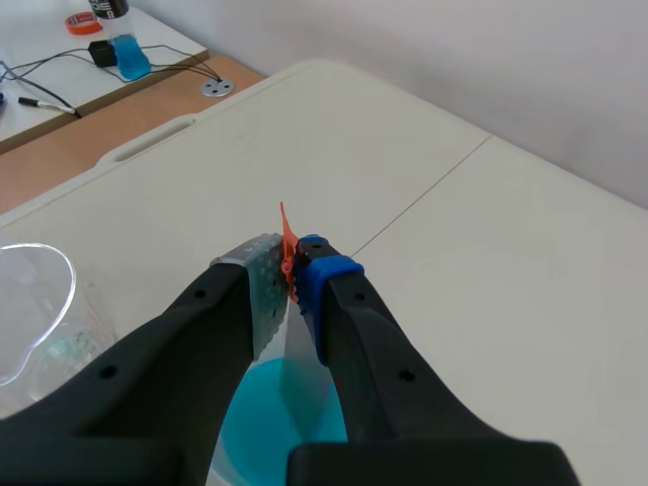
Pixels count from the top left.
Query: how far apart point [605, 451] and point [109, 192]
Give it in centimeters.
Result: Somewhere around 45.8 centimeters.
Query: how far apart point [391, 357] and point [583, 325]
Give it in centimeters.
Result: Somewhere around 30.4 centimeters.
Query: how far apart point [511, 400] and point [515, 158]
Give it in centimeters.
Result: Somewhere around 25.6 centimeters.
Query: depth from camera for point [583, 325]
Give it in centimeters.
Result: Approximately 30.5 centimeters.
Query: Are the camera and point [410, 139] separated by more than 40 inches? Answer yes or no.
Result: no
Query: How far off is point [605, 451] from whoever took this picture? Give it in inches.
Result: The camera is 10.0 inches from point [605, 451].
